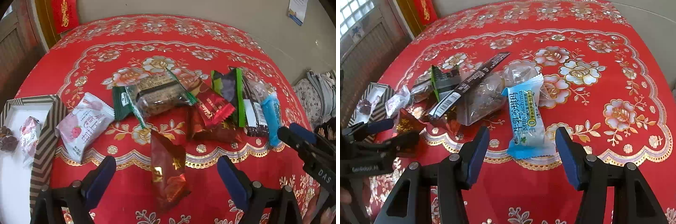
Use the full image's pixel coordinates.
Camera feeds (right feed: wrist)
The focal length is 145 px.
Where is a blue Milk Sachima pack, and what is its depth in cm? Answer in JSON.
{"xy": [526, 118], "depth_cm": 14.0}
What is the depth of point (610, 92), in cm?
17.1
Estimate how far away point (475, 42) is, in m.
0.315
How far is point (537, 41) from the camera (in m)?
0.270
